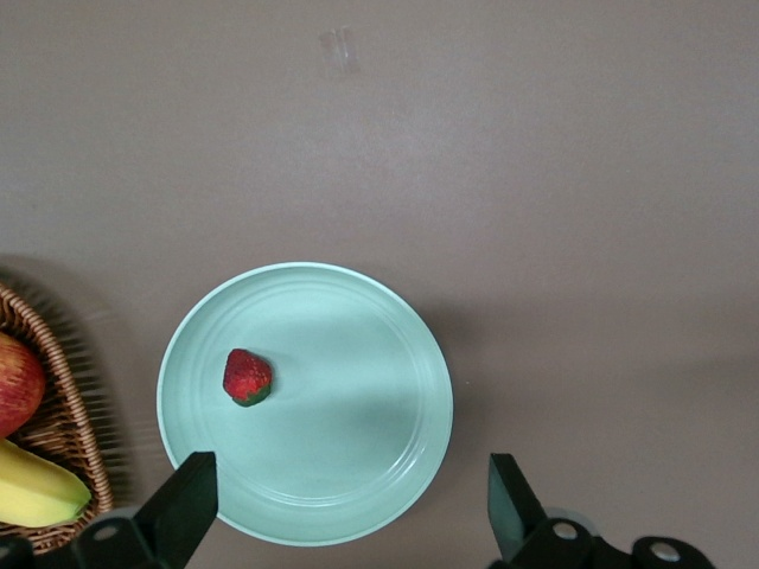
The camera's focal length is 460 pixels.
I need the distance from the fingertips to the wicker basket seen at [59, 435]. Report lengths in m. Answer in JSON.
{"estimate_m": 0.280}
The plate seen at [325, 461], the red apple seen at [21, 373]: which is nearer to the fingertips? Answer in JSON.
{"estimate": "plate"}
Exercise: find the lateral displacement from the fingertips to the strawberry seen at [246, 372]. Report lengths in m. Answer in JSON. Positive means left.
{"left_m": 0.080}
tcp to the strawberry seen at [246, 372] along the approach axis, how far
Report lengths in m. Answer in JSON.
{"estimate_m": 0.137}
